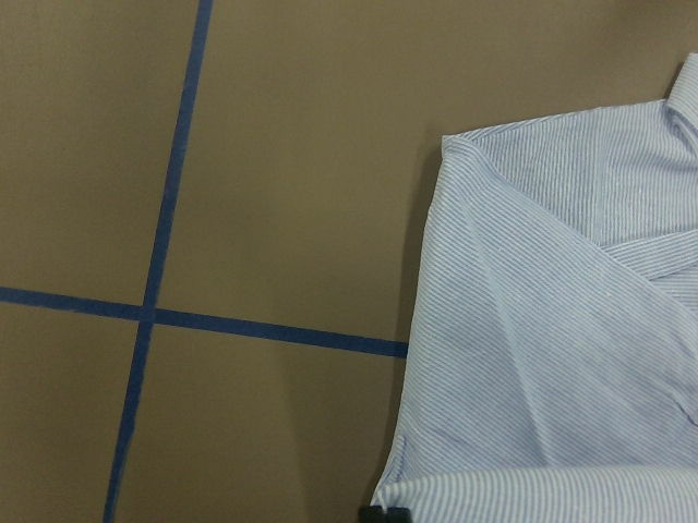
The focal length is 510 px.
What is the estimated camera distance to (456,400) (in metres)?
0.321

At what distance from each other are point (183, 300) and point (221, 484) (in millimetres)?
120

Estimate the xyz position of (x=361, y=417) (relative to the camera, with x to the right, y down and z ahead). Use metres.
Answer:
(0.008, 0.098, 0.324)

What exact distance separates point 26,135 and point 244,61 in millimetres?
160

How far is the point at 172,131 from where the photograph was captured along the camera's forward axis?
35.0 centimetres

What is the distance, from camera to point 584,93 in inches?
13.64

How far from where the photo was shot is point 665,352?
0.322m

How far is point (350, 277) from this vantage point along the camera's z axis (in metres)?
0.335

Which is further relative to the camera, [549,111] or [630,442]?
[549,111]

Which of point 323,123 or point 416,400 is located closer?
point 416,400

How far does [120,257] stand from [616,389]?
0.334 meters

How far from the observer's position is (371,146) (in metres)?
0.345

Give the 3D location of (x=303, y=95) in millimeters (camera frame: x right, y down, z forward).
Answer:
(-32, -117, 351)

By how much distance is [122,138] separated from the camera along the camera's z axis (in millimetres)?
350

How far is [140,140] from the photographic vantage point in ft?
1.146

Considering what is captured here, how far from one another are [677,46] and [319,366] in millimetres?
329

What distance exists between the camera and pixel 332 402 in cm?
32.6

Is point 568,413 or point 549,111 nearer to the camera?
point 568,413

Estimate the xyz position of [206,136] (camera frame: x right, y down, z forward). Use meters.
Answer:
(-0.098, -0.088, 0.348)

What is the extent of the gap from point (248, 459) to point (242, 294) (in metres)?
0.105

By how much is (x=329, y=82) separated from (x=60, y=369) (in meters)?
0.263
